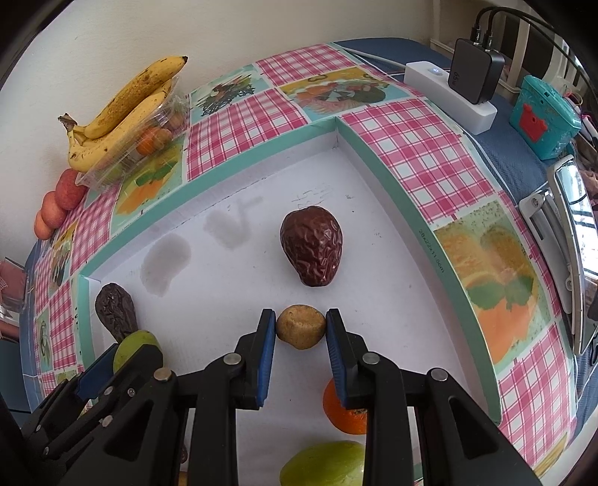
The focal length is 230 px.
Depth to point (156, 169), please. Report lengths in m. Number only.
0.216
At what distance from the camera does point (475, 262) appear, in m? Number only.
0.123
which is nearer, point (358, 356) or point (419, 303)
point (358, 356)
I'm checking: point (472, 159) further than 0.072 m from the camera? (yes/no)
Yes
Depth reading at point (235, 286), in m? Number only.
0.148
